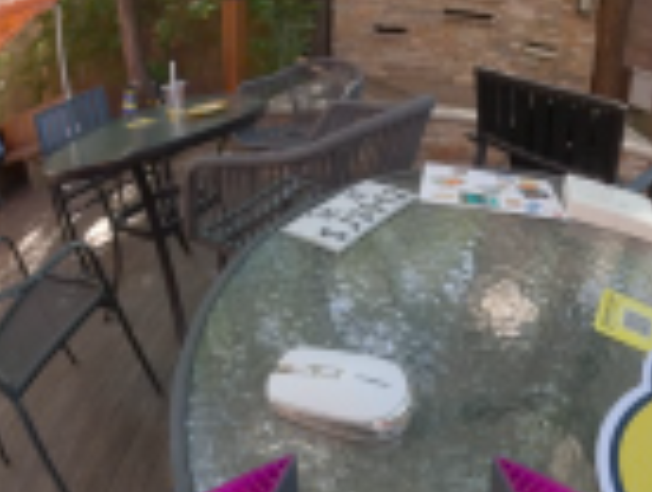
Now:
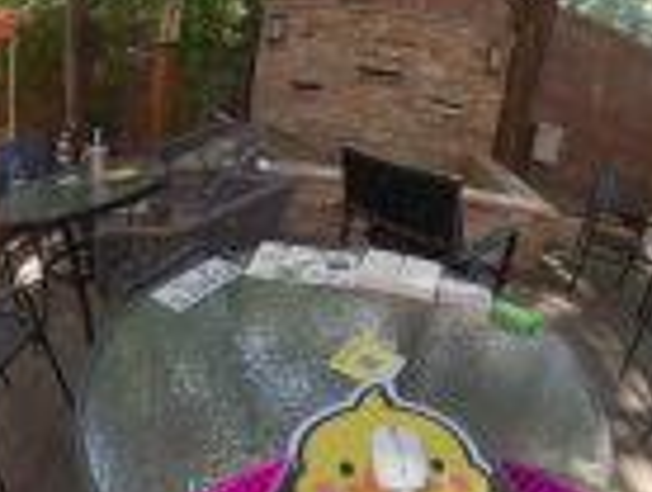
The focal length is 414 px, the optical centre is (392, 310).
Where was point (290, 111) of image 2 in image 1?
[375, 55]
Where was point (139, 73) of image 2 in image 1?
[206, 26]
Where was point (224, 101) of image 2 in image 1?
[303, 48]
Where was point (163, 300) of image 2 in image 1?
[306, 235]
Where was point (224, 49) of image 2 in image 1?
out of view
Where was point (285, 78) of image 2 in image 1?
[367, 22]
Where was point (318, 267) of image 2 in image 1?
[511, 193]
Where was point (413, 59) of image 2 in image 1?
[501, 1]
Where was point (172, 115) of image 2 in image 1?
[248, 65]
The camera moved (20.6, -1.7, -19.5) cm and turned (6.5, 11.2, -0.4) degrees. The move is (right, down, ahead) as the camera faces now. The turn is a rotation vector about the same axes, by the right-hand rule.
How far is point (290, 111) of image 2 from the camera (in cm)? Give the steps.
Match in image 1: (375, 55)
Lens distortion: too large to triangulate
Estimated depth ≈ 386.3 cm
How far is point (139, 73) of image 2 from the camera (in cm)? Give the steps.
Match in image 1: (206, 26)
Lens distortion: too large to triangulate
Estimated depth ≈ 296.7 cm
